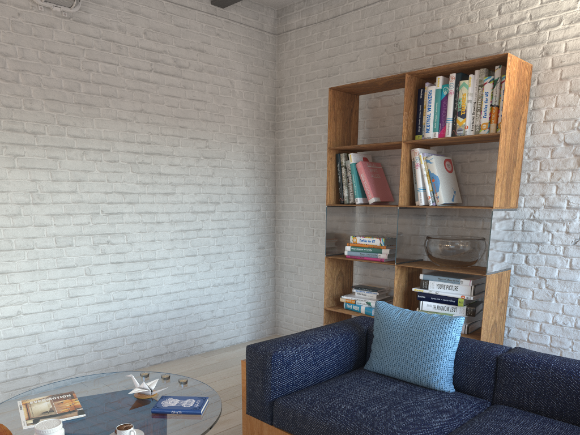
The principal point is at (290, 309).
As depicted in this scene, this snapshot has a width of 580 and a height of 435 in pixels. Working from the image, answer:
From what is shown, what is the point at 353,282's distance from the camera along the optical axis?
14.1ft

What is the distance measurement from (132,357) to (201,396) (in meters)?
1.74

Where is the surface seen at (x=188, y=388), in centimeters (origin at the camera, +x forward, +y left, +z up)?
(257, 53, -41)

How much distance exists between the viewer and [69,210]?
136 inches

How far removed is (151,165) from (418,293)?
2249 millimetres

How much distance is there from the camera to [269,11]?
4393mm

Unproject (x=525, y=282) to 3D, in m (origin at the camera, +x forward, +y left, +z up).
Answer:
(3.27, -1.56, 0.18)

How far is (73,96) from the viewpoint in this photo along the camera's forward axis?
11.0 ft

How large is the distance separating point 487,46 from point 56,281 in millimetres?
3307

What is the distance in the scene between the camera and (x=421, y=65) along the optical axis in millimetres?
3555

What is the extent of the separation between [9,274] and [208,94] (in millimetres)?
2120

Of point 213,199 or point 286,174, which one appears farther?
point 286,174

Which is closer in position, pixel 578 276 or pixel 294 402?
pixel 294 402

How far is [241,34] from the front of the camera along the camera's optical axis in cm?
423

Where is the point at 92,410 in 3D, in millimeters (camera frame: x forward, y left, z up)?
(2294, 920, -471)

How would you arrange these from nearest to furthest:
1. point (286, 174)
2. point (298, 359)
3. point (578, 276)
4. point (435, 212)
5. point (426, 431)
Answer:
point (426, 431)
point (298, 359)
point (578, 276)
point (435, 212)
point (286, 174)

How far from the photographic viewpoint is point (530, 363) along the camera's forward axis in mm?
2347

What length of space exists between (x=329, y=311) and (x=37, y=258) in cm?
220

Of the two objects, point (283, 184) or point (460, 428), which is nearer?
point (460, 428)

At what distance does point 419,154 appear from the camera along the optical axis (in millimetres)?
3296

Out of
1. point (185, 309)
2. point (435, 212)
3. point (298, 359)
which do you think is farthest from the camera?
point (185, 309)

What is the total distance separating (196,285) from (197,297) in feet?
0.35

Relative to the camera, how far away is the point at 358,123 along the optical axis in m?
4.01
